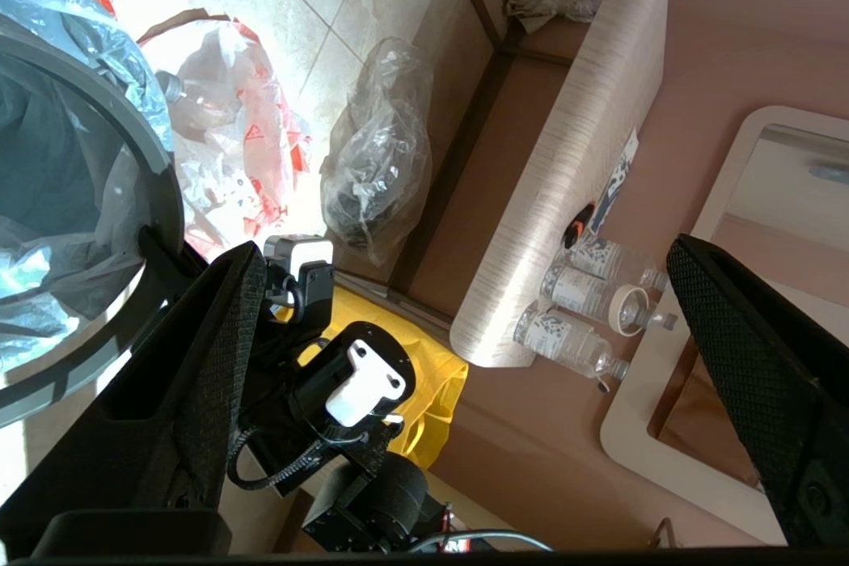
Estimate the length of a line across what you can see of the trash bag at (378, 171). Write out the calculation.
True size ≈ 36.3 cm
Opposite edges: (348, 247), (423, 59)
Size in the image = √((423 - 348)² + (247 - 59)²) = 202 px
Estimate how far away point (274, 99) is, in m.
0.556
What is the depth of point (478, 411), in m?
1.115
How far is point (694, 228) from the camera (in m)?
1.001
